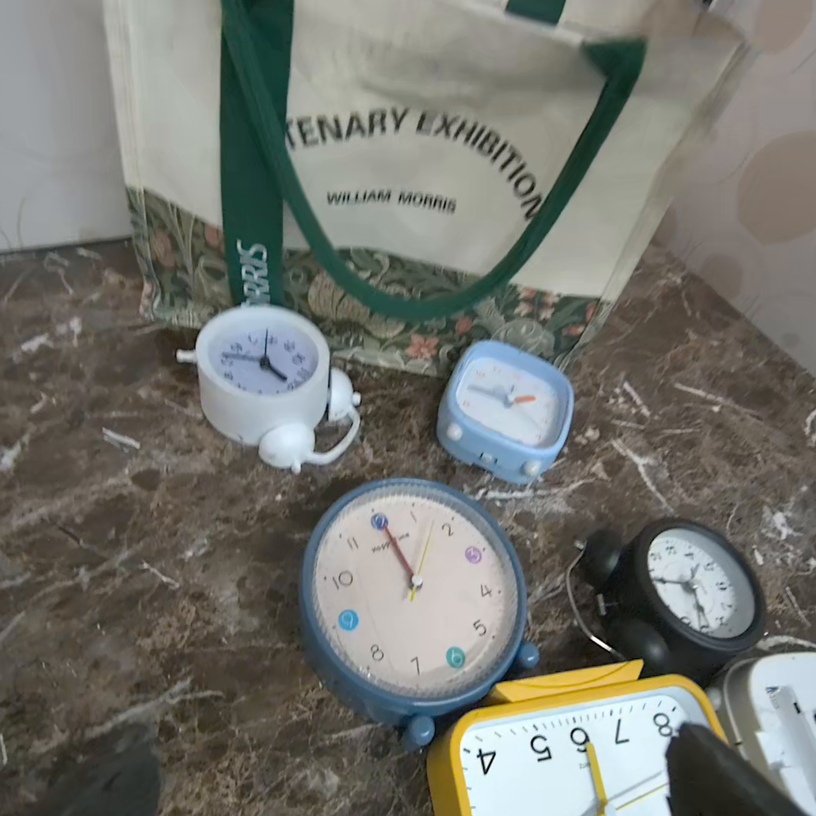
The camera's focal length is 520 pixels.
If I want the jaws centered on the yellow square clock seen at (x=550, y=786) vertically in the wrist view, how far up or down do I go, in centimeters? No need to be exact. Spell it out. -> Down: fifteen centimetres.
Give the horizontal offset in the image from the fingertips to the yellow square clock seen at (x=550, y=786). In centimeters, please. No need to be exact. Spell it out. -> Right: six centimetres.
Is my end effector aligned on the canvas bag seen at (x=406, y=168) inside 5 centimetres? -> Nope.
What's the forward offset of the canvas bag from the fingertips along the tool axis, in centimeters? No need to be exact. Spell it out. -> Twenty-seven centimetres.
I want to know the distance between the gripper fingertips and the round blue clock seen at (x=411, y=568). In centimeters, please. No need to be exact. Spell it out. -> Nineteen centimetres.
